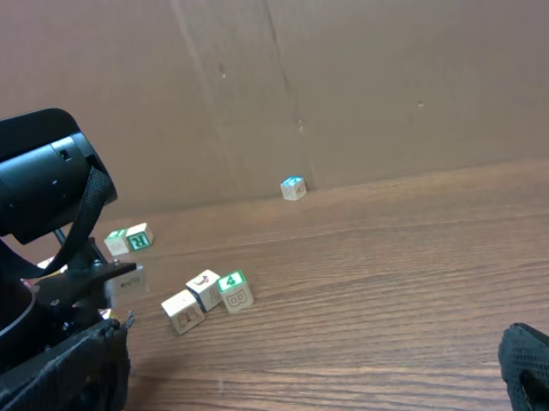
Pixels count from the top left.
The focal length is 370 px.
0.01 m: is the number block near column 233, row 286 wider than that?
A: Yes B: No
A
